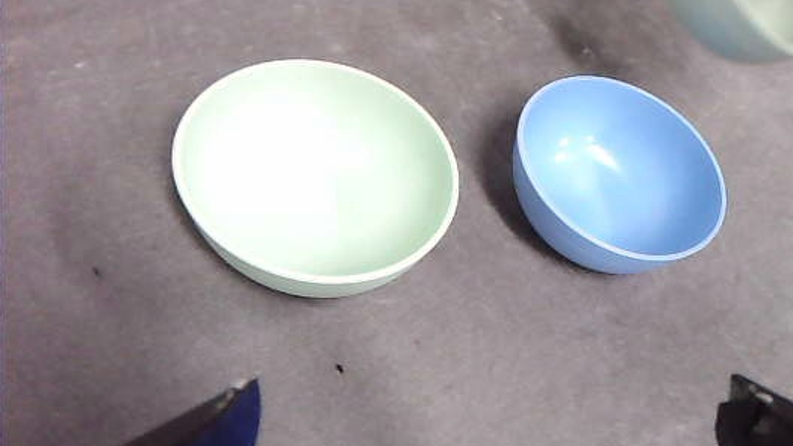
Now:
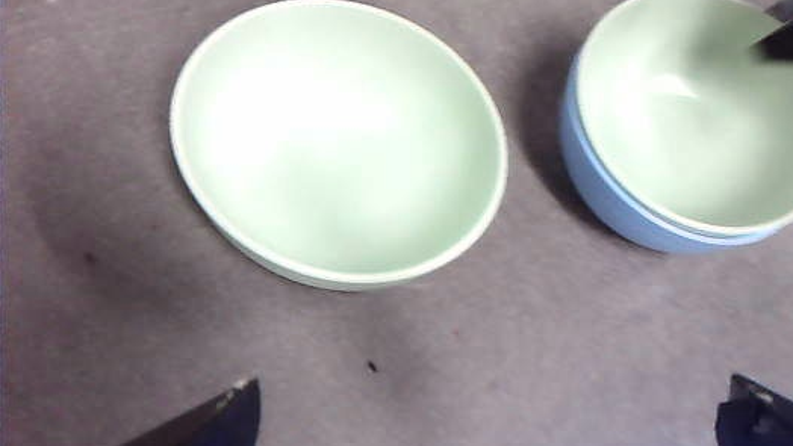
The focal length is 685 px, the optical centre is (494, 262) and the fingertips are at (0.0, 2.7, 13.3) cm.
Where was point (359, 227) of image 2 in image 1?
[333, 242]
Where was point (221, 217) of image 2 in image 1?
[213, 232]
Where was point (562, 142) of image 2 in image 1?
[515, 182]
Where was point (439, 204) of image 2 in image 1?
[403, 224]
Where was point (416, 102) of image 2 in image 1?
[387, 145]
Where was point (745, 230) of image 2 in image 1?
[669, 257]
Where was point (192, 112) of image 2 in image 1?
[190, 149]
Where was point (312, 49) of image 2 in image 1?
[297, 101]
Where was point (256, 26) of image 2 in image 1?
[249, 80]
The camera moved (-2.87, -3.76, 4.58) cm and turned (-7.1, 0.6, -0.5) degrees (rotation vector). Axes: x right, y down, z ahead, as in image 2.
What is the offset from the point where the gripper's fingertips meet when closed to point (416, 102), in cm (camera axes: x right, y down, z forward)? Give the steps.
In image 1: (387, 145)
Lens distortion: small
Without the rotation = (387, 145) rotated by (7.1, -0.6, 0.5) degrees = (378, 54)
Parallax in y = 54 - 102 = -48 px
Pixels from centre = 54 - 262 = -208 px
Depth = (focal length * move down - pixels from centre * move ahead) / parallax = (685 * (-3.76) - (-208) * 4.58) / (-48) = (-2575.6 - (-952.64)) / (-48) = -1622.96 / (-48) = 33.8 cm
Right of the camera = (x - centre x) * depth / focal length = (416 - 494) * 33.8 / 685 = -3.8 cm
Down from the camera = (y - centre y) * depth / focal length = (102 - 262) * 33.8 / 685 = -7.9 cm
Offset = (right, down, depth) - fingertips = (-3.8, -7.9, 33.8) - (0.0, 2.7, 13.3) = (-3.8, -10.6, 20.5) cm
Between the fingers? no
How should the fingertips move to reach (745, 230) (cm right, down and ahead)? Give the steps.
In image 1: (669, 257)
Lens distortion: small
Without the rotation = (669, 257) rotated by (7.1, -0.6, 0.5) degrees = (663, 173)
Parallax in x = 663 - 745 = -82 px
Pixels from centre = 663 - 494 = 169 px
Depth = (focal length * move right - pixels from centre * move ahead) / parallax = (685 * (-2.87) - 169 * 4.58) / (-82) = (-1965.95 - 774.02) / (-82) = -2739.97 / (-82) = 33.4 cm
Right of the camera = (x - centre x) * depth / focal length = (745 - 494) * 33.4 / 685 = 12.2 cm
Down from the camera = (y - centre y) * depth / focal length = (230 - 262) * 33.4 / 685 = -1.6 cm
Offset = (right, down, depth) - fingertips = (12.2, -1.6, 33.4) - (0.0, 2.7, 13.3) = (12.2, -4.3, 20.1) cm
Between the fingers? no
